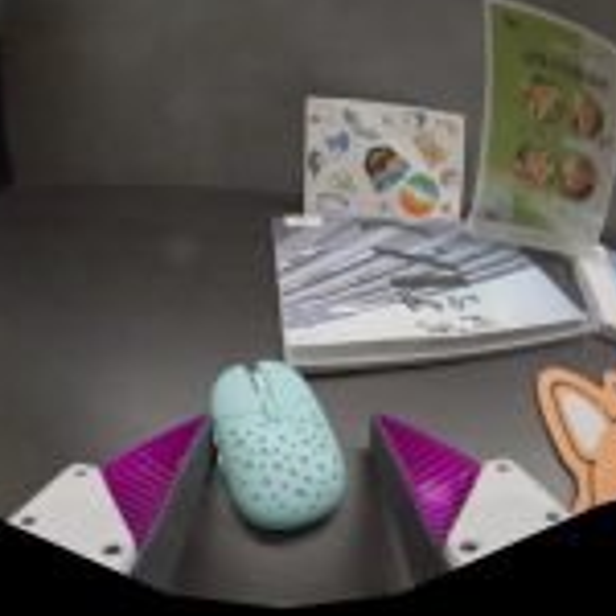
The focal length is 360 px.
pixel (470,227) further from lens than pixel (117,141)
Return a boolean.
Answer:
false
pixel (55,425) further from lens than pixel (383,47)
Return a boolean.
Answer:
false
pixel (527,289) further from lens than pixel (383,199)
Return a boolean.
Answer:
false
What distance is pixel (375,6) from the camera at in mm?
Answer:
325 mm
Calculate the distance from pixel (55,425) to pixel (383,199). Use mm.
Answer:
421 mm
